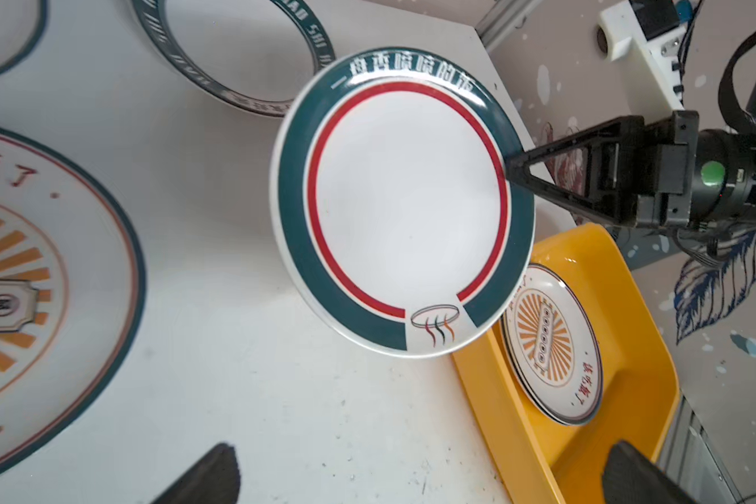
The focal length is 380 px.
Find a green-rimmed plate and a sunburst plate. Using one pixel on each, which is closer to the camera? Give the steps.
Green-rimmed plate: at (402, 215), depth ≈ 24.9 cm
Sunburst plate: at (549, 345), depth ≈ 46.7 cm
Compare the depths: 24.9 < 46.7
Closer to the camera: green-rimmed plate
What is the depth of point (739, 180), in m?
0.241
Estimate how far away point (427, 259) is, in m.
0.254
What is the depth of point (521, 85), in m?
0.758
